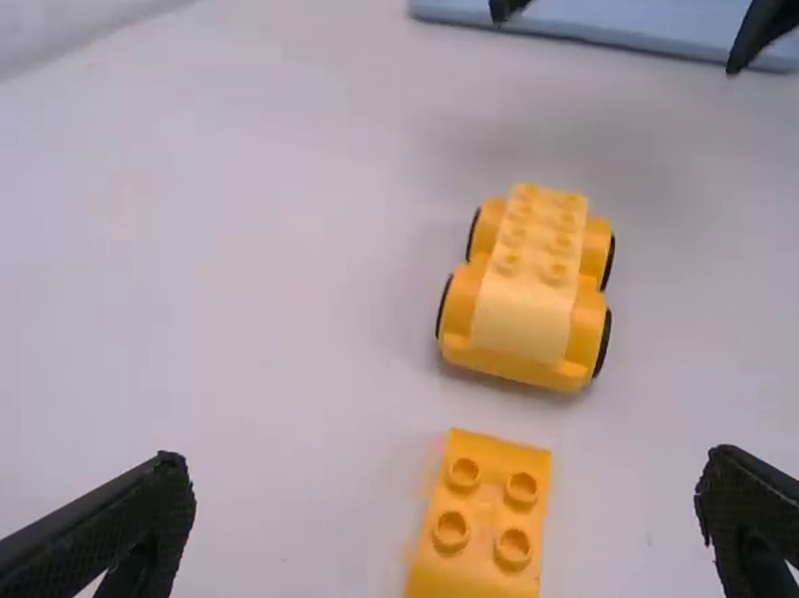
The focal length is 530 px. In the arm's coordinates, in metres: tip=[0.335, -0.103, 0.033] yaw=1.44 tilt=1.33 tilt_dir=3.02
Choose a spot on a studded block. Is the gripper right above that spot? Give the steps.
Studded block: pixel (481, 526)
Going straight down, the gripper lands at: (450, 586)
Offset right in the image ≈ 0.008 m
Offset up in the image ≈ 0.015 m
Image right, in the arm's axes = (cos(yaw), sin(yaw)) = (cos(1.44), sin(1.44)) = (0.130, 0.991)
Image up, in the arm's axes = (-sin(yaw), cos(yaw)) = (-0.991, 0.130)
Move = offset right · image right + offset up · image up = 0.008 · (0.130, 0.991) + 0.015 · (-0.991, 0.130) = (-0.014, 0.010) m
Target = tip + move = (0.335, -0.103) + (-0.014, 0.010) = (0.321, -0.093) m
Length of the move = √((-0.014)² + 0.010²) = 0.017 m
Lined up (within 0.02 m)? 0.017 < 0.02, so yes
